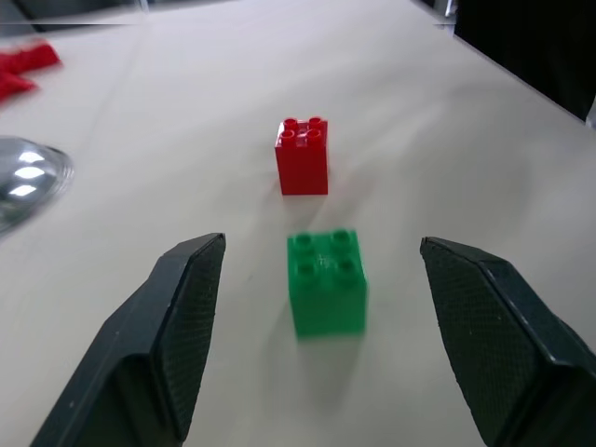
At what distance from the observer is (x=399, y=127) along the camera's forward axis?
29.0cm

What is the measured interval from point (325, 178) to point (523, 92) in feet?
0.690

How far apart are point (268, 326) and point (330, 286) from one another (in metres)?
0.042

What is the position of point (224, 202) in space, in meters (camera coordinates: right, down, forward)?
(-0.049, -0.015, 0.248)

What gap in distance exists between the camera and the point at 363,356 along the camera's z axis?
0.151m

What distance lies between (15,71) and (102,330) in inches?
22.87

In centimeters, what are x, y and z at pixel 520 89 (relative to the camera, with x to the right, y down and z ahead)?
(19.4, -11.8, 31.6)

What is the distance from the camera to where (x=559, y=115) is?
0.916ft

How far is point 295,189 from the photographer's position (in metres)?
0.242

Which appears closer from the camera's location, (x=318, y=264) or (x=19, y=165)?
(x=318, y=264)

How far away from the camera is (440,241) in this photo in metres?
0.099

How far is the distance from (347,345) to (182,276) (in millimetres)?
104

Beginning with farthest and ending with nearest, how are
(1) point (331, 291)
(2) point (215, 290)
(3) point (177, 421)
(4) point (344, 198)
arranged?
(4) point (344, 198) > (1) point (331, 291) > (2) point (215, 290) > (3) point (177, 421)

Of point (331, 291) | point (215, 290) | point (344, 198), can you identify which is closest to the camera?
point (215, 290)

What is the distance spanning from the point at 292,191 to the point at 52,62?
0.479 m

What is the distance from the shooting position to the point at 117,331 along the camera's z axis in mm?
61

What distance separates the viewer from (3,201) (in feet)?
0.844

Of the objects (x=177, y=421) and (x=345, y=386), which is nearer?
(x=177, y=421)

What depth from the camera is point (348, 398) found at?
13.9cm

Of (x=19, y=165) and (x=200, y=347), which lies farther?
(x=19, y=165)

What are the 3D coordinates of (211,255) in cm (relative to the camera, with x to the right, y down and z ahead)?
(-2.0, 0.7, 8.7)

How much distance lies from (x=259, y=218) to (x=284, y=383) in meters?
0.110

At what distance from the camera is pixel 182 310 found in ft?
0.219
